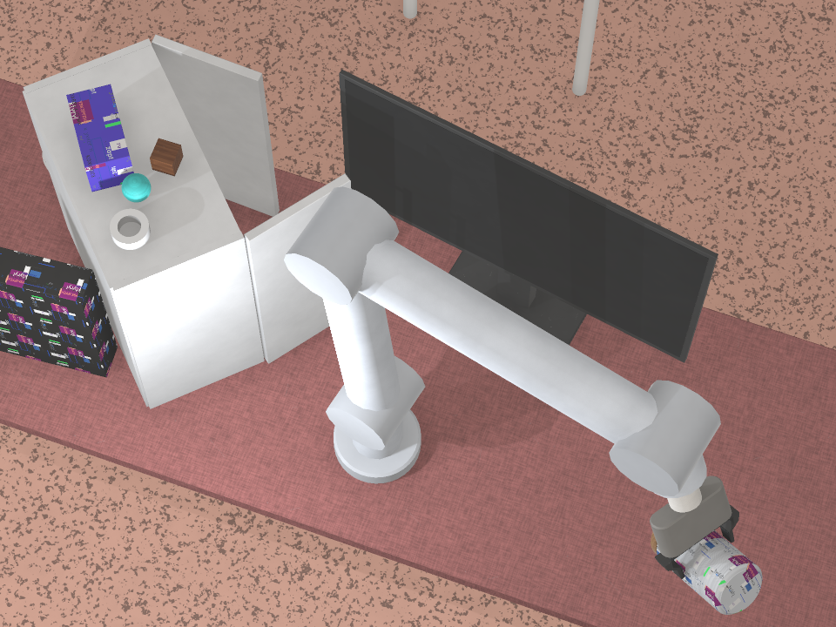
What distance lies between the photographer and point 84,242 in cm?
299.4

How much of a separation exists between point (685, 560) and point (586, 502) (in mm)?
391

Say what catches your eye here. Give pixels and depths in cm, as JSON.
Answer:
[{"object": "cube", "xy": [166, 157], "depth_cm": 288.1}, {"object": "monitor", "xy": [523, 225], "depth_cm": 302.0}]

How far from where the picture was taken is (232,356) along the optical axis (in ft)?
10.47

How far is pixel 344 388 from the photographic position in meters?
3.02

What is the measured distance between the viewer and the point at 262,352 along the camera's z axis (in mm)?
3226

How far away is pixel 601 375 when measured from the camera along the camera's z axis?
2634mm

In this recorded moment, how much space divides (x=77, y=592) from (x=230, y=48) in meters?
1.15

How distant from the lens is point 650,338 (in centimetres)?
311.6

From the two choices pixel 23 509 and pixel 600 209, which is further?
pixel 23 509

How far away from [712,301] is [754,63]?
0.54m

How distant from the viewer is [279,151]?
4153mm

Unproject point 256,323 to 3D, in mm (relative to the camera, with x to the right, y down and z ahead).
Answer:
(-238, 15, 3126)

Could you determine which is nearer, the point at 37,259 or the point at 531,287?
the point at 37,259

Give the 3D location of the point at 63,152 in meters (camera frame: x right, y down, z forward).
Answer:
(-0.488, -0.221, 2.921)

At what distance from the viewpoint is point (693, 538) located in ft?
9.04

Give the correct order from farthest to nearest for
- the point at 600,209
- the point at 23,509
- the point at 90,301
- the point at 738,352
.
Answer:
the point at 23,509 > the point at 738,352 > the point at 90,301 > the point at 600,209

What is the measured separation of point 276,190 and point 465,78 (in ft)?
3.33
